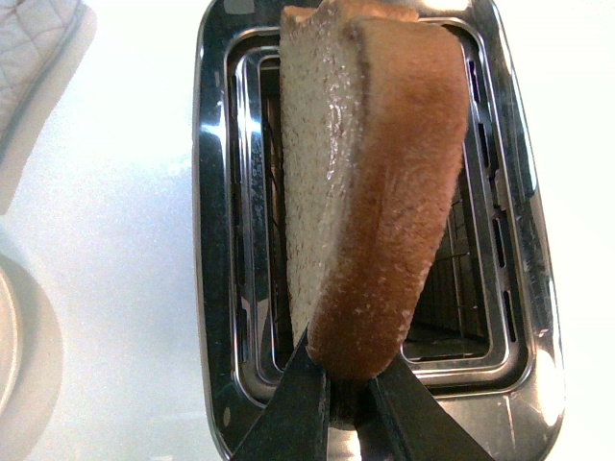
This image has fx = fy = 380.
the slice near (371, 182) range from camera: 62 mm
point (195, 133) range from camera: 176 mm
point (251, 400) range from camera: 153 mm
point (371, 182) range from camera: 62 mm
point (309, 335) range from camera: 76 mm
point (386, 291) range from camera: 68 mm
